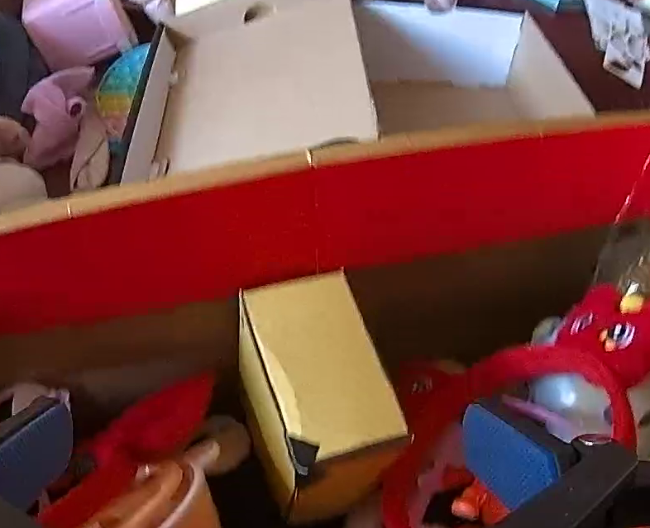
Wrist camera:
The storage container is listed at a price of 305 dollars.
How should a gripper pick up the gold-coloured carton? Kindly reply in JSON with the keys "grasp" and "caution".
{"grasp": "Close the jaws on two opposite sides of the carton and lift straight up.", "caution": "Use gentle force so that the cardboard is not crushed, and avoid the damaged corner."}

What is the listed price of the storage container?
305 dollars.

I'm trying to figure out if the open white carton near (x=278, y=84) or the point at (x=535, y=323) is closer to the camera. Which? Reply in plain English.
Checking the open white carton near (x=278, y=84) against the point at (x=535, y=323), the one with less depth is the point at (x=535, y=323).

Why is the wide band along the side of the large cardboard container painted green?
The wide band on that container is red, not green.

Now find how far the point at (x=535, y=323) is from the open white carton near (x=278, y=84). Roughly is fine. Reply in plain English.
The point at (x=535, y=323) lies at a distance from the open white carton near (x=278, y=84) of about 34 cm.

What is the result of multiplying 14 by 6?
The product of 14 and 6 is 84.

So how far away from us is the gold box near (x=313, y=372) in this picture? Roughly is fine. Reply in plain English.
From the lens, the gold box near (x=313, y=372) is about 28 cm away.

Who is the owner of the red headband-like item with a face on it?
The photo does not reveal who owns that item.

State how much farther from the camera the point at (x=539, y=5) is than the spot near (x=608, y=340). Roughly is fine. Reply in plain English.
The difference in camera distance, the point at (x=539, y=5) minus the spot near (x=608, y=340), is 81 cm.

